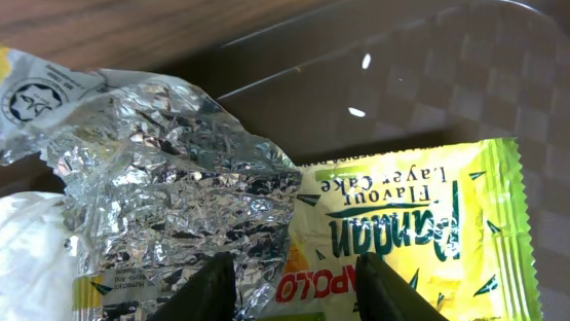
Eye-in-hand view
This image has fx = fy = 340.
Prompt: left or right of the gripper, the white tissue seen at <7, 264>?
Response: left

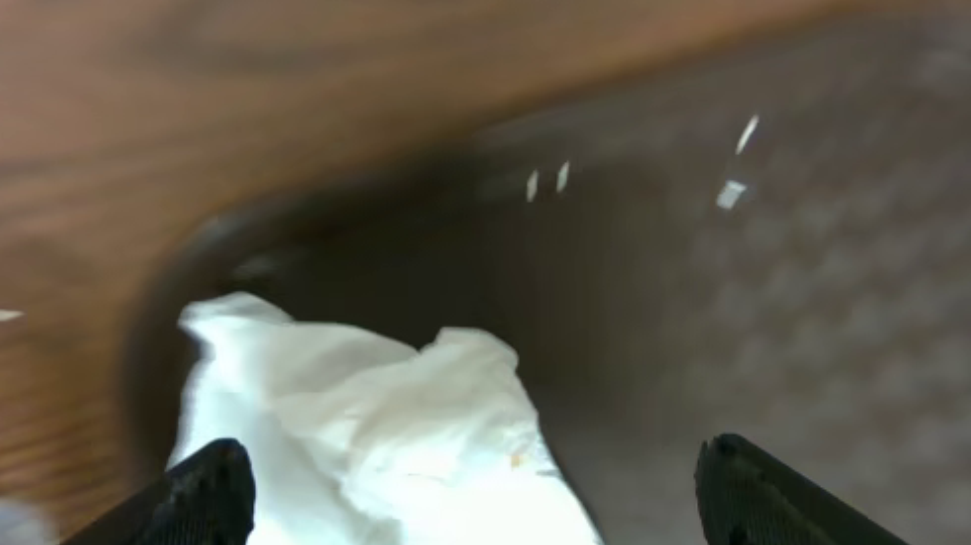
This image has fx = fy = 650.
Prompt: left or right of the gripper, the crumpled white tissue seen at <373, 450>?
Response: left

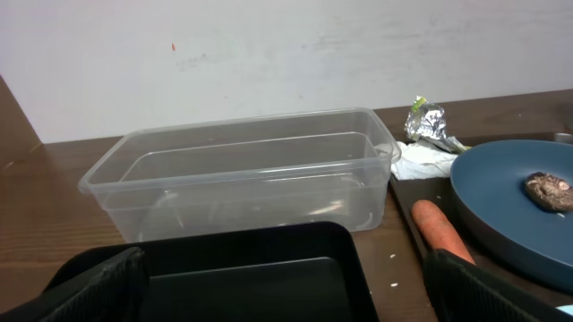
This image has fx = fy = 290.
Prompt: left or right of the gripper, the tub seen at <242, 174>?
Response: left

